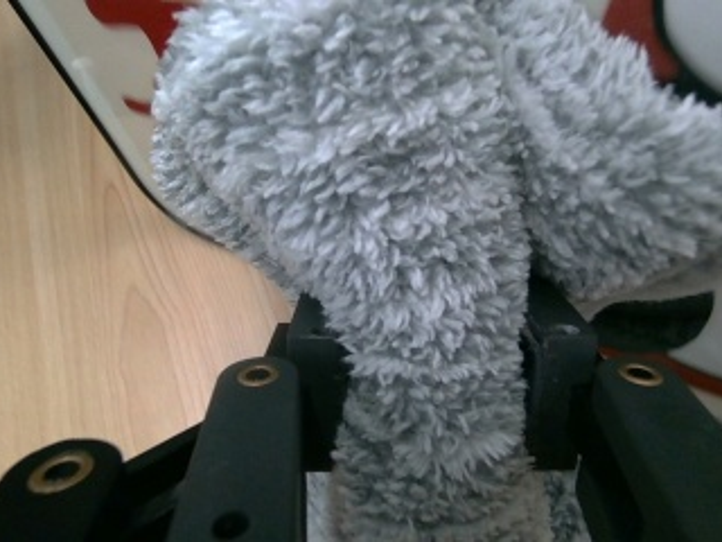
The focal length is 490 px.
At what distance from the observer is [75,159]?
0.822 feet

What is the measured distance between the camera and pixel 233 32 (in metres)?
0.07

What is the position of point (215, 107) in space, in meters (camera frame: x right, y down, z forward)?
(-0.021, -0.024, 0.072)

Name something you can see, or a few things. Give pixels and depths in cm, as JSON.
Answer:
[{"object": "cloth", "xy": [434, 226], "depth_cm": 7.1}]

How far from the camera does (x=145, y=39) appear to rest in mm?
123

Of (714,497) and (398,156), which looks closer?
(714,497)

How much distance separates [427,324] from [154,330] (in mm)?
153

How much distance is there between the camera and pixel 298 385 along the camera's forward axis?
0.07m

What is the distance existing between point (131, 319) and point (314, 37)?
168 millimetres

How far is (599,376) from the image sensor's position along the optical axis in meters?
0.07

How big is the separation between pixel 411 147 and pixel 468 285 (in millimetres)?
22

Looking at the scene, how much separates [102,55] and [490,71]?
123 millimetres

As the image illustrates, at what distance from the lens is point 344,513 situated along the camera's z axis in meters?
0.08

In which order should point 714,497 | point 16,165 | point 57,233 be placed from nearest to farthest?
point 714,497 < point 57,233 < point 16,165

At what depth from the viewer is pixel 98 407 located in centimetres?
19.1

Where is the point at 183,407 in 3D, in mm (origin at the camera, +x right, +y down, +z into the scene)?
(-64, 50, 180)

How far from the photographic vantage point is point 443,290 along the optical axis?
0.07m
